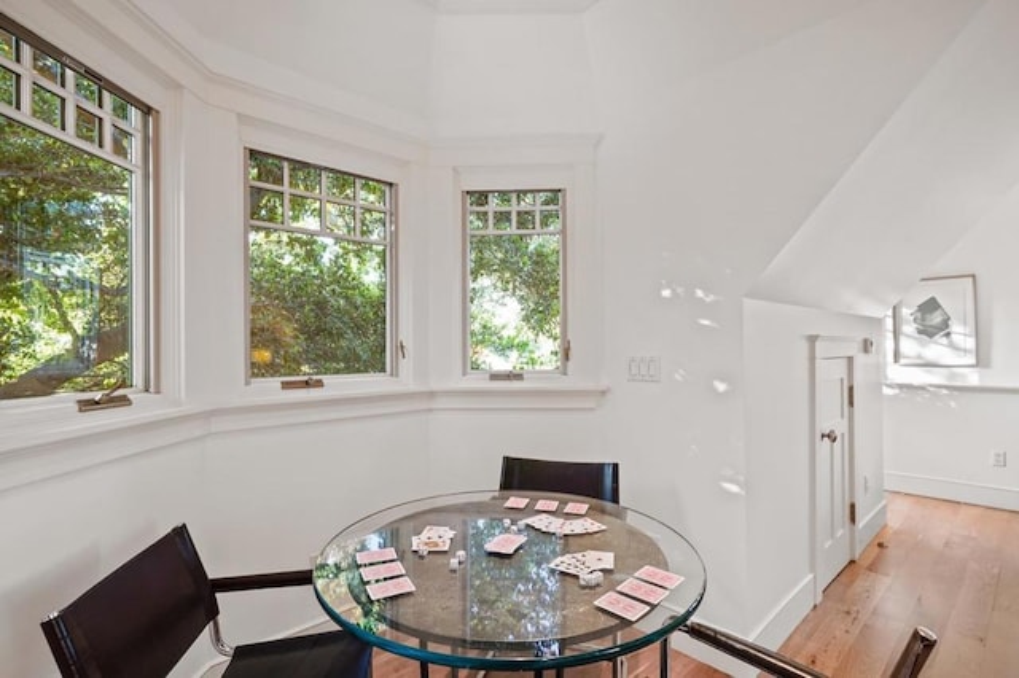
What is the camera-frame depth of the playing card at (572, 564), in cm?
128.0
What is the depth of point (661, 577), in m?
1.219
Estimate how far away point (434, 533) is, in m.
1.528
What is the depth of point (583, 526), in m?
1.538
